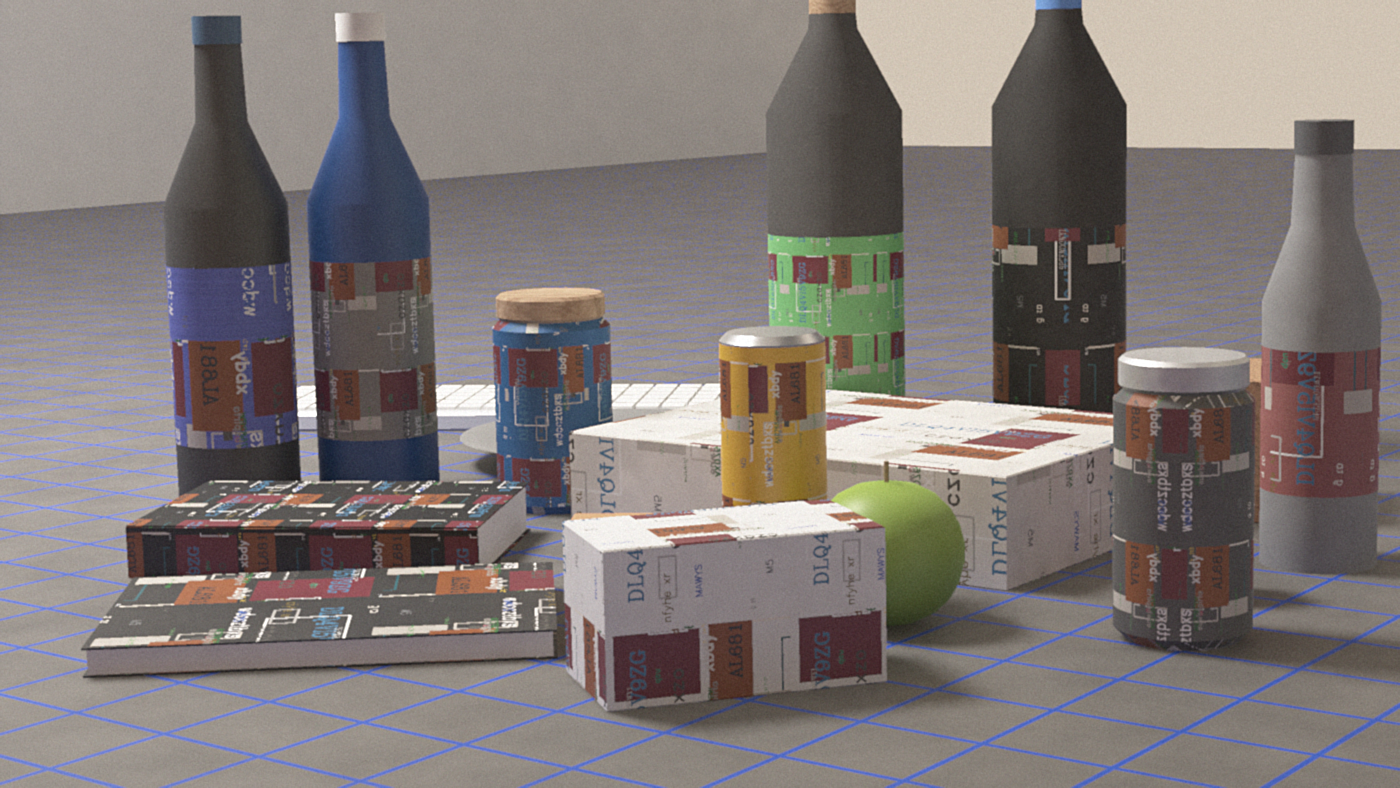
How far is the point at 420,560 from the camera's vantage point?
124.6cm

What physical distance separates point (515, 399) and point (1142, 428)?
467mm

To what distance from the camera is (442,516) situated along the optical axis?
4.170 ft

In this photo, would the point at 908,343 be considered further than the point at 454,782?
Yes

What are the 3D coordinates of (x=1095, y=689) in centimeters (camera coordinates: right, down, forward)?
(16.9, 12.6, 100.9)

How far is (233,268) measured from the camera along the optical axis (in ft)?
4.679

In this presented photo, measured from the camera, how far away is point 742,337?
116.2cm

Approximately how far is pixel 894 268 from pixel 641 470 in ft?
0.888

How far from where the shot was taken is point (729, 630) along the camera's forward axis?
1.001m

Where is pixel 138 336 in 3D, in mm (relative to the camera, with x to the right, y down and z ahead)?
(-568, -58, 2391)

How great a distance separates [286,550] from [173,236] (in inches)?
10.70

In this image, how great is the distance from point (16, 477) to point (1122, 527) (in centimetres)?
83.0

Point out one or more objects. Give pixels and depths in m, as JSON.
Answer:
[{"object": "bottle", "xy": [838, 204], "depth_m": 1.485}, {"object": "jar", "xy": [1183, 498], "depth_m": 1.052}]

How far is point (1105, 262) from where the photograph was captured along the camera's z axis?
1.530 meters

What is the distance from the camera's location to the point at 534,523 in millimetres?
1393

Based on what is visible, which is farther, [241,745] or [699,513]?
[699,513]

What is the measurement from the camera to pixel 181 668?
1.069 m

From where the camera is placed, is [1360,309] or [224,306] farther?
[224,306]
